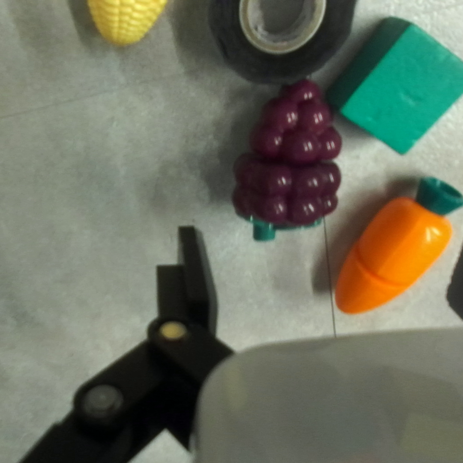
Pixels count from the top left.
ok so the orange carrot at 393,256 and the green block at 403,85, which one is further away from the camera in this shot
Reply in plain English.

Ranking the orange carrot at 393,256 and the green block at 403,85 by depth, the farther comes out as the orange carrot.

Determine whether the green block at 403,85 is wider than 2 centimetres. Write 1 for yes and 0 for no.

1

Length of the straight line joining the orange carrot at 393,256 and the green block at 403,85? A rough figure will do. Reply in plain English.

The distance of the orange carrot at 393,256 from the green block at 403,85 is about 8 centimetres.

